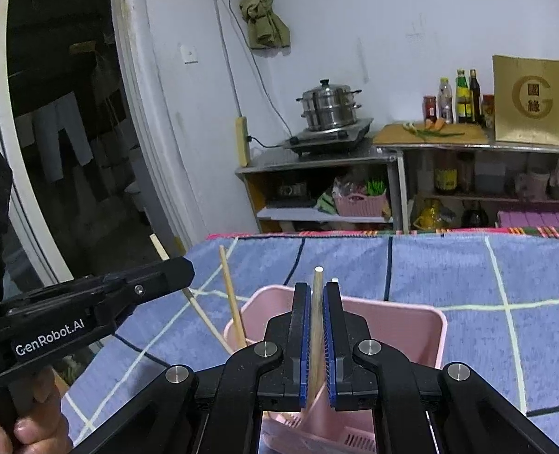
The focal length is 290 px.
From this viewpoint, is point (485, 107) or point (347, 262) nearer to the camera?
point (347, 262)

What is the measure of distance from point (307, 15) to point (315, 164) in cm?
89.8

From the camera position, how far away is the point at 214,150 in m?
1.217

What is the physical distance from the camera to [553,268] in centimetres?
26.9

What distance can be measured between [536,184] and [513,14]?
2.750 feet

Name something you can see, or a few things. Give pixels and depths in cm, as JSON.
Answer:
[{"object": "loose chopsticks", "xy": [232, 294], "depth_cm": 20.6}, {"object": "blue checked cloth", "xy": [523, 280], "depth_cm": 28.4}, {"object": "pink utensil caddy", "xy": [408, 326], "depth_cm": 17.4}]

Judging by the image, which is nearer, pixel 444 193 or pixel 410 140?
pixel 410 140

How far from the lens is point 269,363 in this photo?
7.4 cm

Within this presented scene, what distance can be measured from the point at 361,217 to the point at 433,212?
0.445 metres

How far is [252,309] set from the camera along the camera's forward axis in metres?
0.224

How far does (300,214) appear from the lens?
1.348 meters

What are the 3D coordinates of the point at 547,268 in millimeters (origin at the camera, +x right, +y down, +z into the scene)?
(386, 65, 275)

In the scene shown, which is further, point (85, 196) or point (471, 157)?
point (85, 196)

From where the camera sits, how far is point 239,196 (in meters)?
1.378

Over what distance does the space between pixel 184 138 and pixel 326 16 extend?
3.186 ft

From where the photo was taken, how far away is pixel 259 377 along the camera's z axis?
0.071 meters

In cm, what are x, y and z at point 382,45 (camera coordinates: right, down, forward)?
(48.5, -90.0, 113.7)

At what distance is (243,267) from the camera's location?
51.7 centimetres
